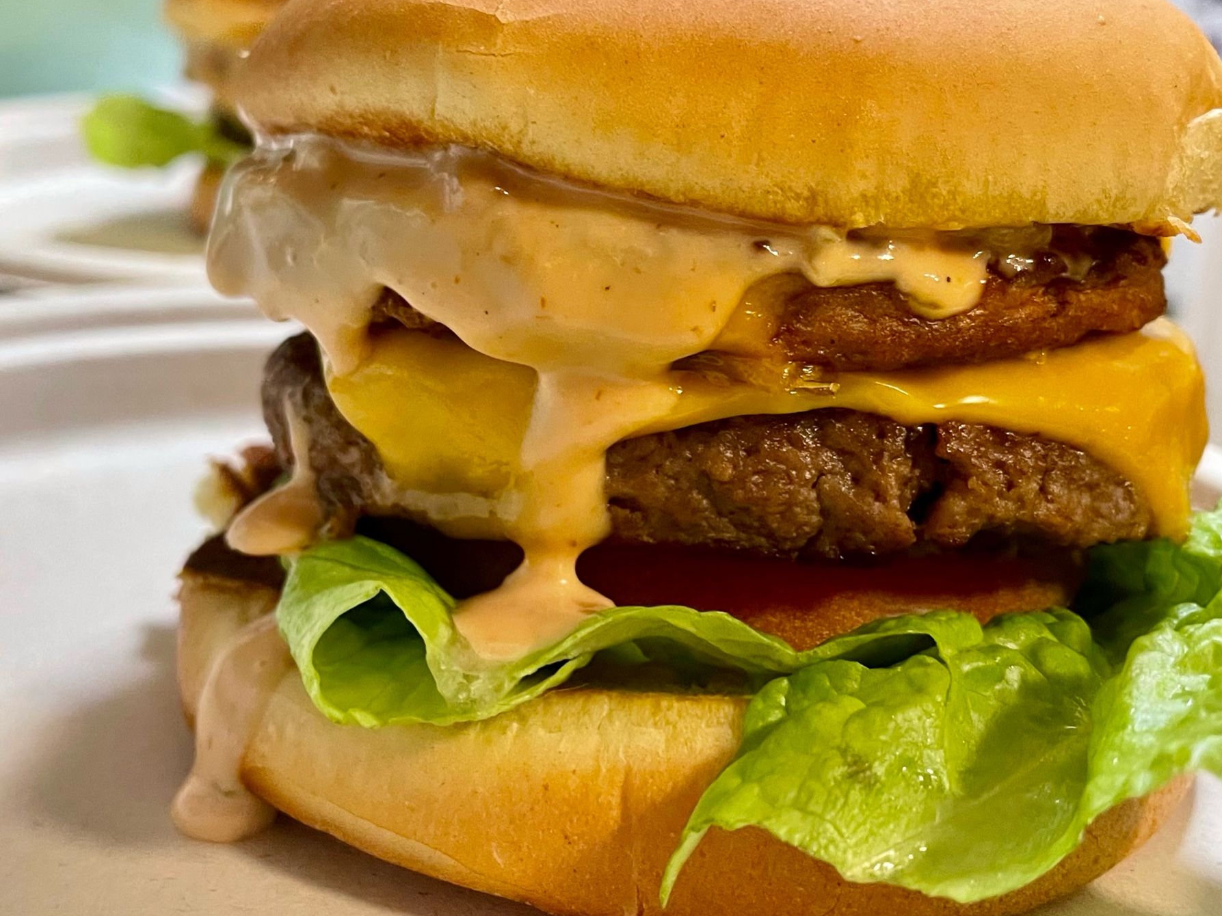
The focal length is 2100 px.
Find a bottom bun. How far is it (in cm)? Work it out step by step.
Location: (588, 805)
Edges: (191, 709), (1087, 880)
Size in pixels = sqrt((1087 - 191)**2 + (880 - 709)**2) = 912 px
True size ~ 9.4 cm
Distance = focal length * true size / size in pixels = 2100 * 9.4 / 912 = 21.6 cm
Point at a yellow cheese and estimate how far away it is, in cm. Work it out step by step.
Location: (1034, 395)
Edges: (336, 402), (1198, 409)
Size in pixels = sqrt((1198 - 336)**2 + (409 - 402)**2) = 862 px
True size ~ 9.2 cm
Distance = focal length * true size / size in pixels = 2100 * 9.2 / 862 = 22.4 cm
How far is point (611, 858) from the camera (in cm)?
21.4
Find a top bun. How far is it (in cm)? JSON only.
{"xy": [764, 63], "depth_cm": 20.3}
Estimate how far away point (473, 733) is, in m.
0.218
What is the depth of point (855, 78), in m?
0.203
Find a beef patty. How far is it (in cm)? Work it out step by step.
Location: (768, 478)
Edges: (276, 444), (1145, 506)
Size in pixels = sqrt((1145 - 276)**2 + (506 - 444)**2) = 871 px
True size ~ 9.2 cm
Distance = focal length * true size / size in pixels = 2100 * 9.2 / 871 = 22.2 cm
